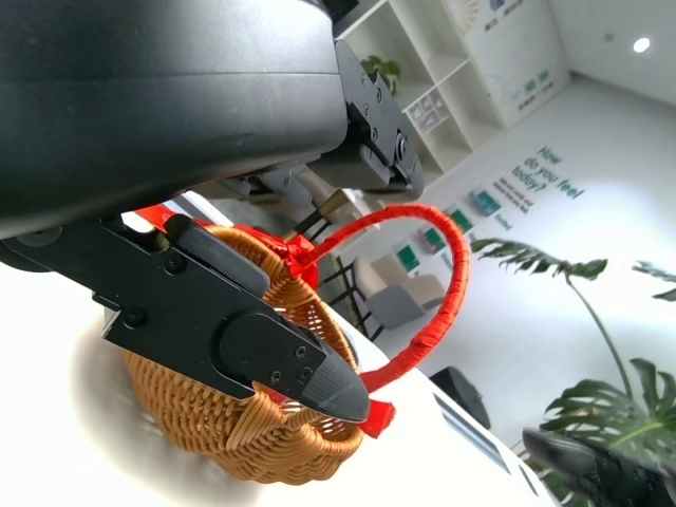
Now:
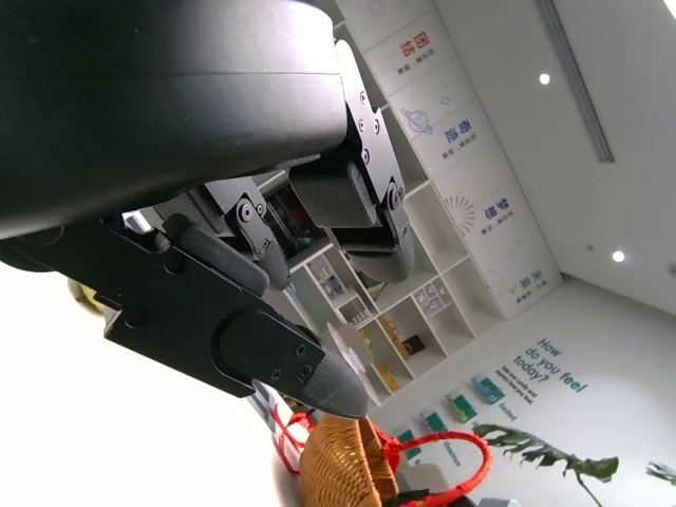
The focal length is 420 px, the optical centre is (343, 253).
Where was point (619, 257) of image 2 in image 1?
[642, 46]
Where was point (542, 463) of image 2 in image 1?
[535, 270]
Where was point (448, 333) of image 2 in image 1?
[445, 149]
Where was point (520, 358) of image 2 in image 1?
[518, 169]
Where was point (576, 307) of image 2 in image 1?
[582, 110]
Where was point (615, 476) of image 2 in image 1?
[601, 275]
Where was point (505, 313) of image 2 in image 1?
[505, 122]
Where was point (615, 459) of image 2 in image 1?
[604, 261]
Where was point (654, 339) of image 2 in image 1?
[661, 138]
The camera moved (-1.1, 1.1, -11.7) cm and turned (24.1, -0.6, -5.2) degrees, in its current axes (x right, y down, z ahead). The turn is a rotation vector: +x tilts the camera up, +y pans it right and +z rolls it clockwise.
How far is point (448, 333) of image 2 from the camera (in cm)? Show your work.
Same point in image 1: (445, 149)
Lens distortion: small
With the camera's turn undone = (445, 149) rotated by (-24.1, 0.6, 5.2) degrees = (450, 338)
Parallax in y = 338 - 333 = 5 px, too small to triangulate
Estimated depth: about 419.4 cm
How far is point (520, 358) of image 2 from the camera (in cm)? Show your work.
Same point in image 1: (518, 169)
Lens distortion: small
With the camera's turn undone = (518, 169) rotated by (-24.1, 0.6, 5.2) degrees = (524, 365)
Parallax in y = 365 - 358 = 7 px, too small to triangulate
Estimated depth: about 352.8 cm
